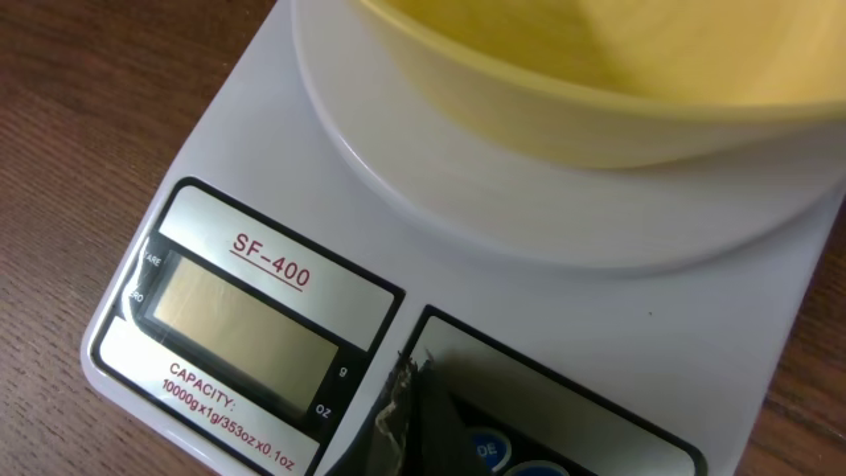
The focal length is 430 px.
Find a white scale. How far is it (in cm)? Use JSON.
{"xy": [283, 283], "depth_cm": 10.7}
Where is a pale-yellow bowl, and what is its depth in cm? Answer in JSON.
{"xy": [586, 64], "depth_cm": 9.1}
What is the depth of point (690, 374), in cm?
9.3
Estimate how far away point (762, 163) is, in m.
0.086
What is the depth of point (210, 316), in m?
0.109
